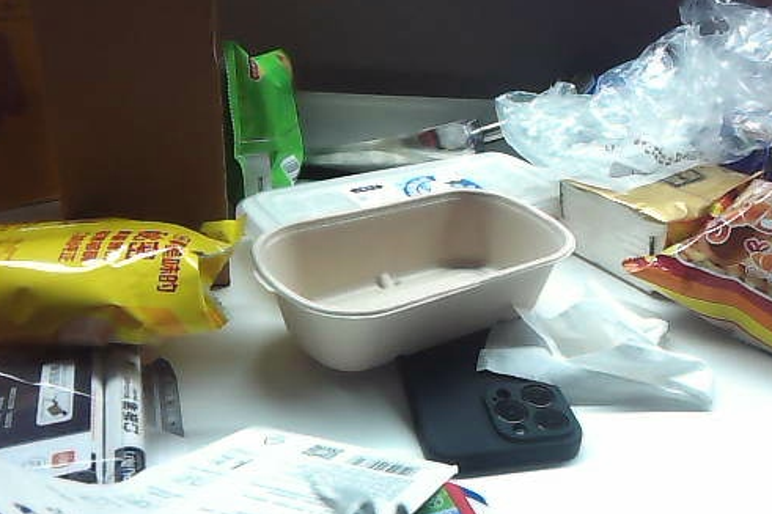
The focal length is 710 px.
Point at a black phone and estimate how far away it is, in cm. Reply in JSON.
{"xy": [486, 417], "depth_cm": 35.5}
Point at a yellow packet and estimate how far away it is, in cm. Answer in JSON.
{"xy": [76, 280], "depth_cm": 33.0}
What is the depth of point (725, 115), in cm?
54.2
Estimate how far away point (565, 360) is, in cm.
38.8
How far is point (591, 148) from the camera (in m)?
0.548
